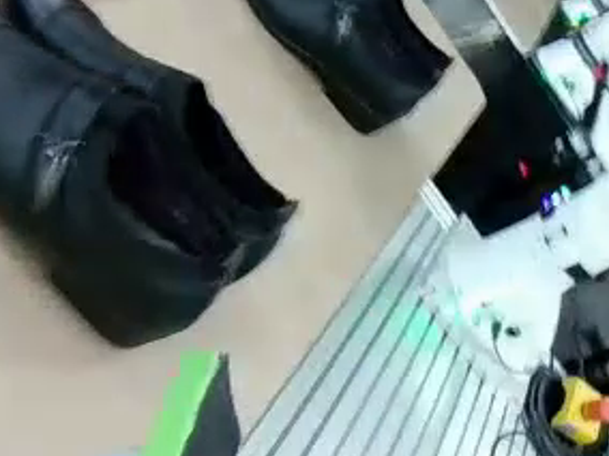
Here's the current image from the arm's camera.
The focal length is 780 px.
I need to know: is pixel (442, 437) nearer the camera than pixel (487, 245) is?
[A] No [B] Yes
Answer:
B
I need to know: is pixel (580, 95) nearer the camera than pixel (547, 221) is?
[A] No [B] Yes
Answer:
A
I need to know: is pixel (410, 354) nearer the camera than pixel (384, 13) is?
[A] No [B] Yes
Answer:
A
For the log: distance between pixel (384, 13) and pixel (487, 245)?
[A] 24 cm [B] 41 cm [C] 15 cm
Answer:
B
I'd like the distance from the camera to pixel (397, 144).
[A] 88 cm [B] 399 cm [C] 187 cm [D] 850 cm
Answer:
A
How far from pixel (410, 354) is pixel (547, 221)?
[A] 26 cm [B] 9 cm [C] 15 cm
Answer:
A
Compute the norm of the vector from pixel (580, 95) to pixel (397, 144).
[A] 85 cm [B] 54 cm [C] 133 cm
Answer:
C
